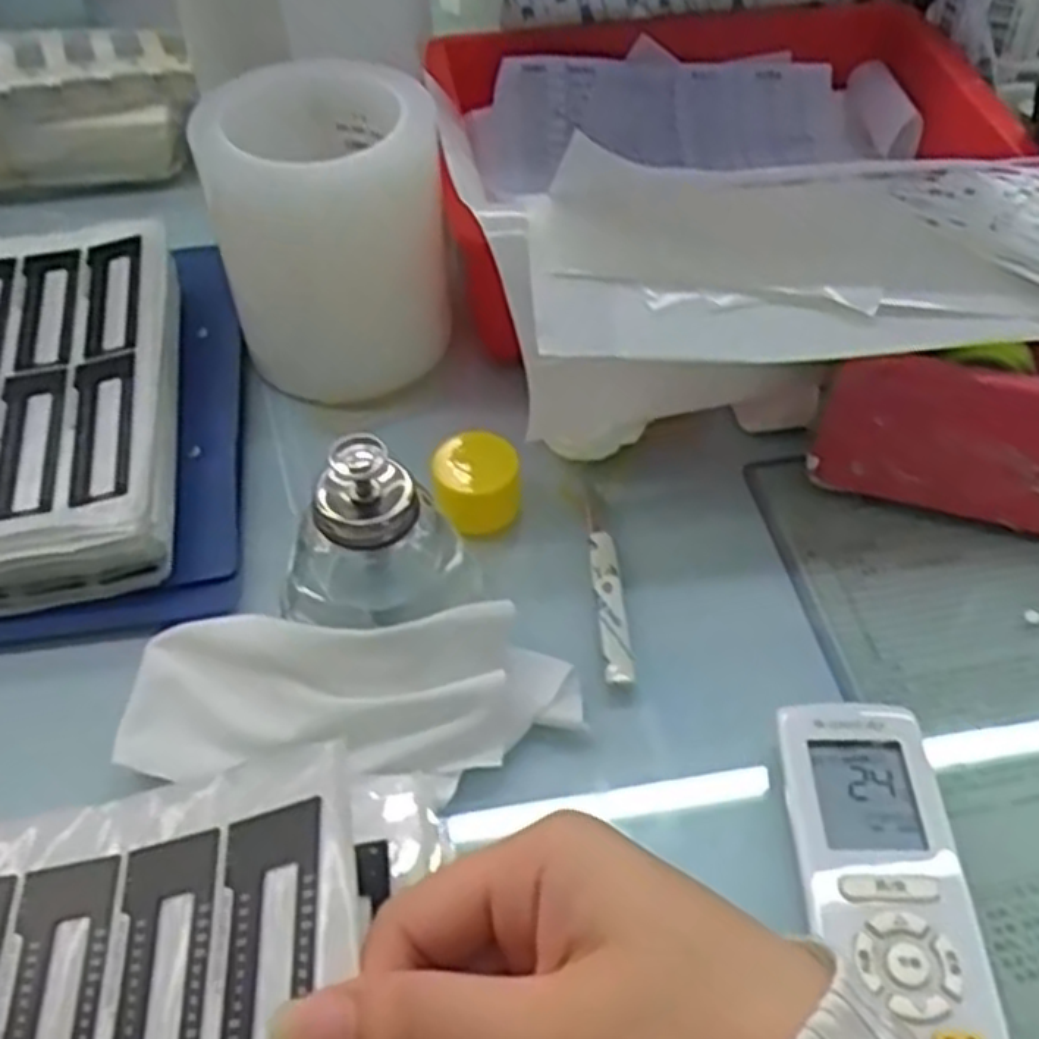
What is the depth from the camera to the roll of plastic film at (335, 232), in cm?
49.7
